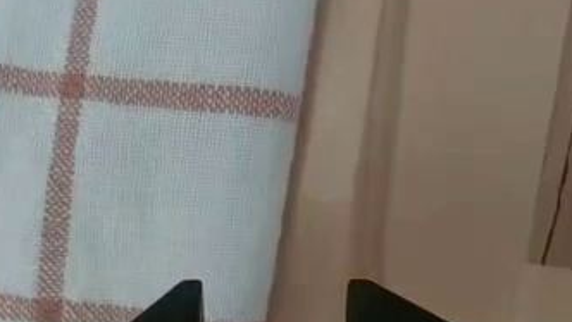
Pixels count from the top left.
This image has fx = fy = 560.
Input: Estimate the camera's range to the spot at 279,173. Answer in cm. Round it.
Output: Maybe 15 cm.
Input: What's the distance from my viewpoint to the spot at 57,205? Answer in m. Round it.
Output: I'd say 0.15 m.
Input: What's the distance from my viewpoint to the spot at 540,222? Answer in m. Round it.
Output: Roughly 0.15 m from the viewpoint.
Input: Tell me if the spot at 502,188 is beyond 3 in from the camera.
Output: yes
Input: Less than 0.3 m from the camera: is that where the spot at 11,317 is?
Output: yes
